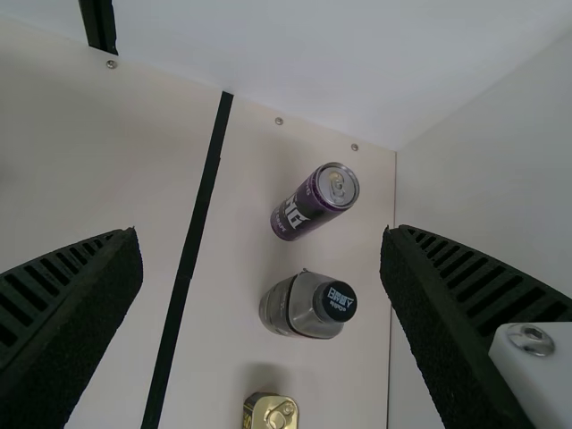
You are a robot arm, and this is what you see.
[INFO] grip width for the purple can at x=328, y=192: 51 millimetres
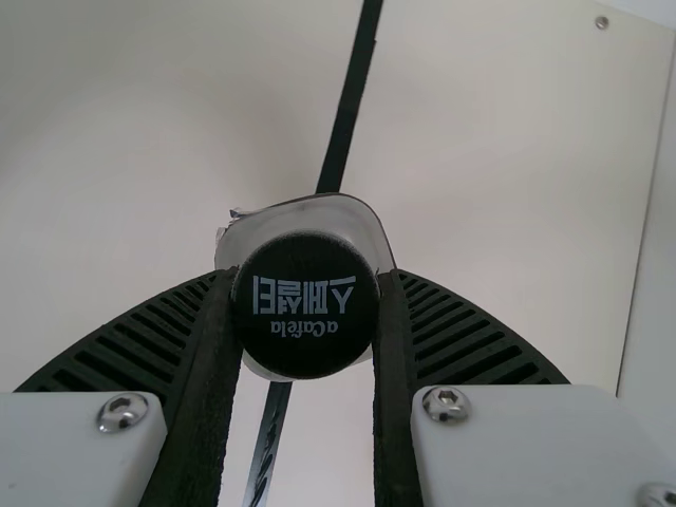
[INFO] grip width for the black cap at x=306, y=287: 37 millimetres
